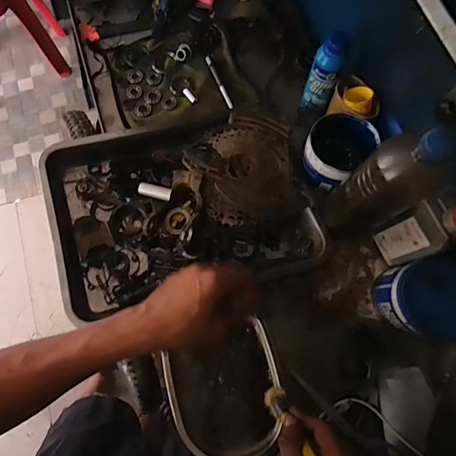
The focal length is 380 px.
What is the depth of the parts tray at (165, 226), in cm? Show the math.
Edge pixels: (56, 260), (310, 201)
Physical size ~ 39.7 cm
Apparent size = sqrt((310 - 56)**2 + (260 - 201)**2) = 261 px
Depth = focal length * physical size / apparent size = 380 * 39.7 / 261 = 57.8 cm
